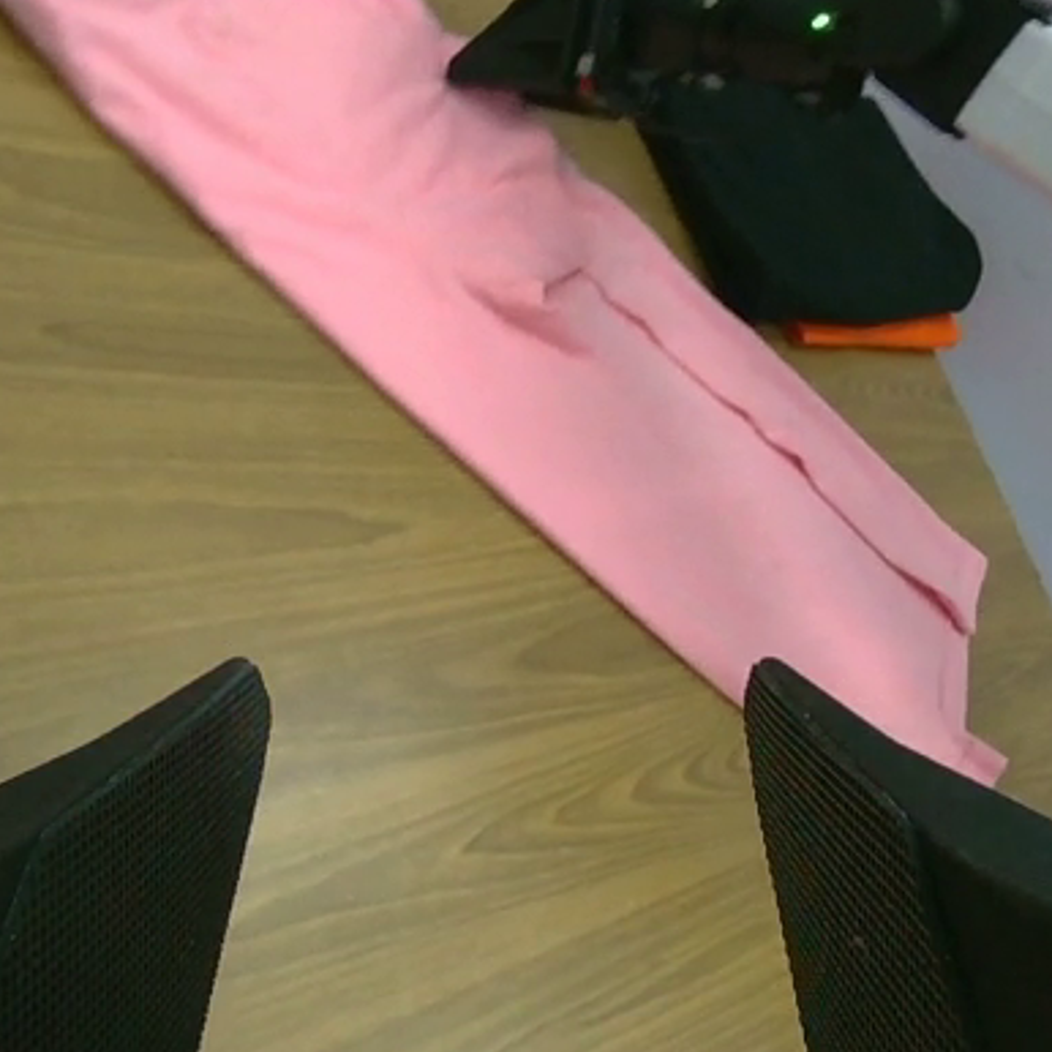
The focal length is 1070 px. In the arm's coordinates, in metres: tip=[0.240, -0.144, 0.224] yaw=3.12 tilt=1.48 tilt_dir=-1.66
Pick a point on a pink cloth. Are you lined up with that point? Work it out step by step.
Pink cloth: at (268, 61)
Spot straight below the gripper: (58, 945)
Error right in the image ≈ 0.000 m
Error up in the image ≈ 0.401 m
Image right, in the arm's axes = (cos(yaw), sin(yaw)) = (cos(3.12), sin(3.12)) = (-1.000, 0.022)
Image up, in the arm's axes = (-sin(yaw), cos(yaw)) = (-0.022, -1.000)
Move = error right × image right + error up × image up = 0.000 × (-1.000, 0.022) + 0.401 × (-0.022, -1.000) = (-0.009, -0.401) m
Goal = tip + move = (0.240, -0.144) + (-0.009, -0.401) = (0.231, -0.545) m
Distance to move = √((-0.009)² + (-0.401)²) = 0.401 m
Lined up (within 0.02 m)? 0.401 ≥ 0.02, so no
